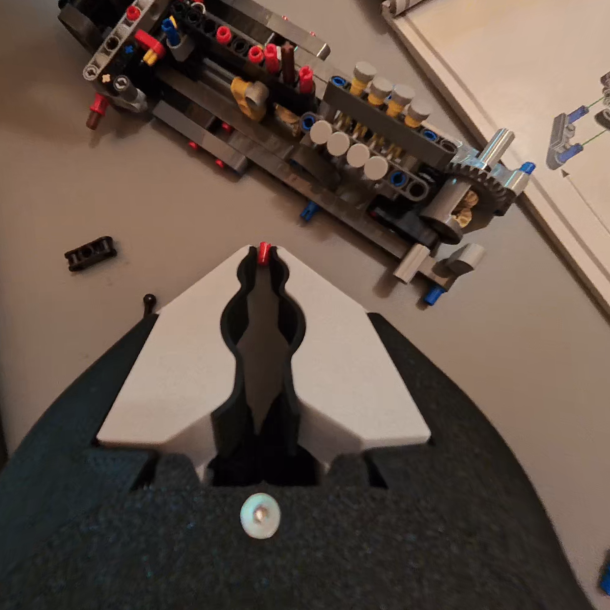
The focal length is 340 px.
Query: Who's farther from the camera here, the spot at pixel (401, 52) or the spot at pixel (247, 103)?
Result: spot at pixel (401, 52)
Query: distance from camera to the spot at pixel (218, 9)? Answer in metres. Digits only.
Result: 0.151
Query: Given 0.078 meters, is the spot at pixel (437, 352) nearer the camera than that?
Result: nope
